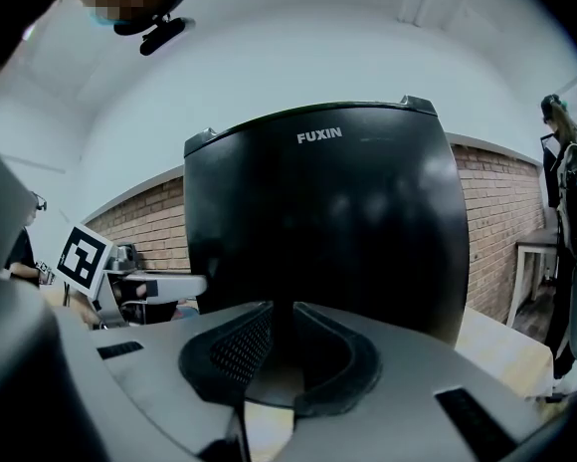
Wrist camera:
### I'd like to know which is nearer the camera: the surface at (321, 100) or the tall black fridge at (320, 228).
The tall black fridge at (320, 228)

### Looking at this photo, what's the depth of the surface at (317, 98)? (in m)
0.511 meters

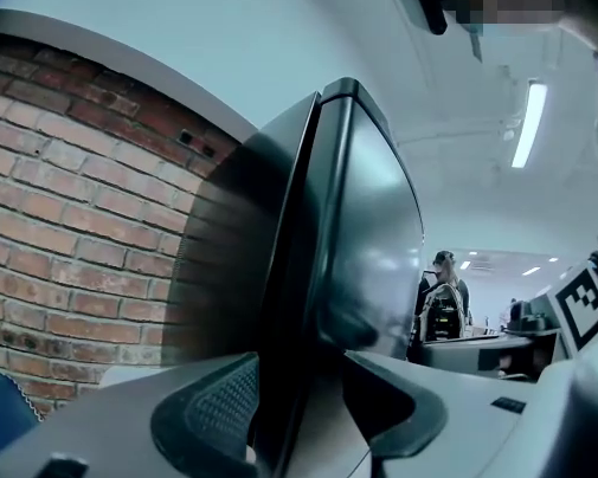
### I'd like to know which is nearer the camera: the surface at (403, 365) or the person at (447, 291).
The surface at (403, 365)

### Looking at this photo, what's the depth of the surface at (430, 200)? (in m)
2.822 meters

